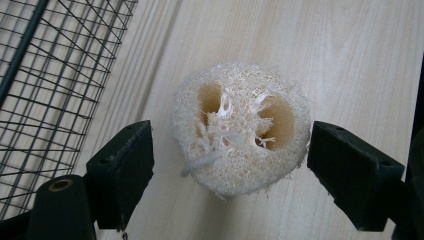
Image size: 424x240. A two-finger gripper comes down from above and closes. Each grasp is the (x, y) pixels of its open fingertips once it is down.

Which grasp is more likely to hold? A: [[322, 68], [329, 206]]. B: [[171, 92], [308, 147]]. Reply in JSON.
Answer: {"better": "B", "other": "misses"}

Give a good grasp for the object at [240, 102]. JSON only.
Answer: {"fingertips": [[180, 70], [296, 183]]}

